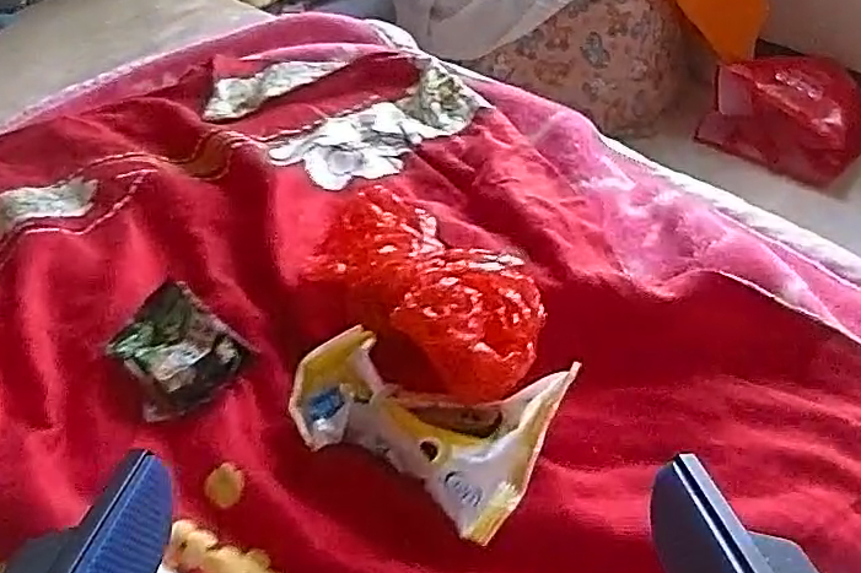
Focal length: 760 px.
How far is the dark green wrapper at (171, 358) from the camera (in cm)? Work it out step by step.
Actual span: about 5.1 cm
Edges: (139, 391), (215, 315)
Span in the image = sqrt((215 - 139)^2 + (391 - 315)^2) = 107 px
Depth = focal length * actual span / span in the image = 760 * 5.1 / 107 = 36.2 cm
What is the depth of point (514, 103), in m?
0.508
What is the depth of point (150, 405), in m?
0.323
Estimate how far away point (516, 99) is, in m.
0.509
